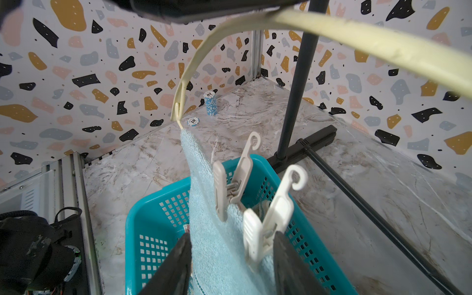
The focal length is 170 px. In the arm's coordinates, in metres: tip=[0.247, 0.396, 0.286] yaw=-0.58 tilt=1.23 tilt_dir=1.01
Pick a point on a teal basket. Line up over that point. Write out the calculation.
Teal basket: at (133, 219)
Spot straight below the gripper: (241, 291)
Offset right in the image ≈ -0.171 m
Offset up in the image ≈ 0.073 m
Image right, in the arm's axes = (cos(yaw), sin(yaw)) = (cos(-0.58), sin(-0.58)) = (0.836, -0.548)
Image up, in the arm's axes = (-sin(yaw), cos(yaw)) = (0.548, 0.836)
Move = offset right × image right + offset up × image up = -0.171 × (0.836, -0.548) + 0.073 × (0.548, 0.836) = (-0.103, 0.155) m
Goal = tip + move = (0.247, 0.396) + (-0.103, 0.155) = (0.144, 0.551) m
Length of the move = √((-0.103)² + 0.155²) = 0.186 m
Lined up before the move (within 0.02 m)? 0.186 ≥ 0.02, so no
